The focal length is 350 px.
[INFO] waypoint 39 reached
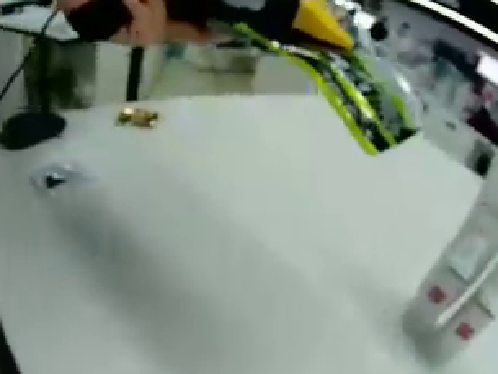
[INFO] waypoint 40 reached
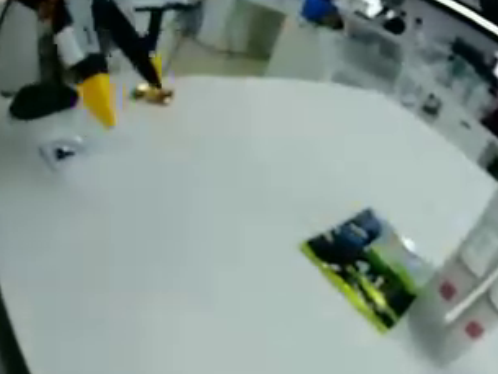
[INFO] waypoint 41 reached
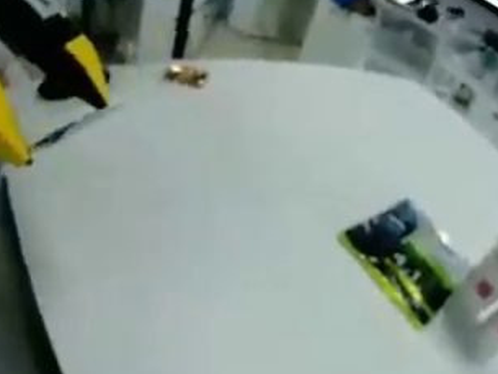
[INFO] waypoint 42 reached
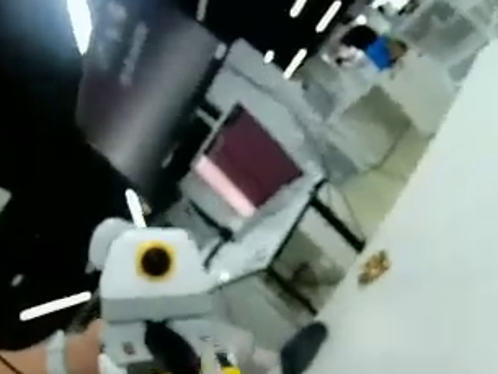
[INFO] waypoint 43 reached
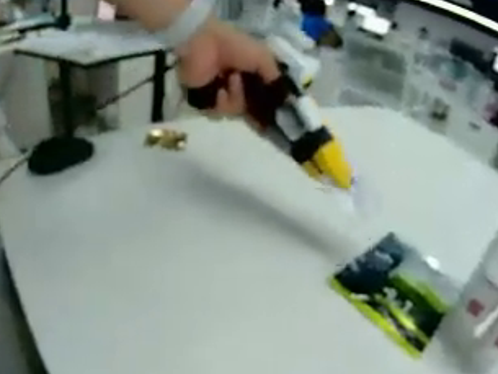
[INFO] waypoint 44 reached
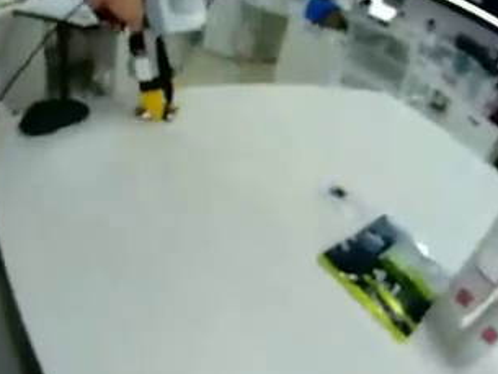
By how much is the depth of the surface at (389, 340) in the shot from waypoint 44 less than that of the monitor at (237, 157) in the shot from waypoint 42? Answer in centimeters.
58.5
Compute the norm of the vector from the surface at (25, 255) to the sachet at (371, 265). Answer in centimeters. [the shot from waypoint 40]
31.8
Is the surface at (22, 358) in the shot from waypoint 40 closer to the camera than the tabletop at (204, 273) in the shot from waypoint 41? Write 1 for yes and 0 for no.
1
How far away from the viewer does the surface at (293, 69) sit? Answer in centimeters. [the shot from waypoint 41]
67.5
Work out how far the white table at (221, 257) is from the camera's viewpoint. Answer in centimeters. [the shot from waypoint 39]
31.2
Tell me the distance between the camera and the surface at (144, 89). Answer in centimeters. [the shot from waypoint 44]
44.6
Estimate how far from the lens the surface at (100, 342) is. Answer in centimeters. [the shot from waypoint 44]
19.6
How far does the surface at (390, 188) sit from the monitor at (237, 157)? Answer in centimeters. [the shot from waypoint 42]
226.7
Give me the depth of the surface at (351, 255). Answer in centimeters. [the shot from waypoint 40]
33.4
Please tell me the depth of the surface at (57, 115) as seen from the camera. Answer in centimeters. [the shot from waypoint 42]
273.2
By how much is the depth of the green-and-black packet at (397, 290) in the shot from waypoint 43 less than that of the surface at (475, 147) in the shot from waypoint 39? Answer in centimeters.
170.7
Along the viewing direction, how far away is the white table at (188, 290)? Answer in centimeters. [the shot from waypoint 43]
27.8
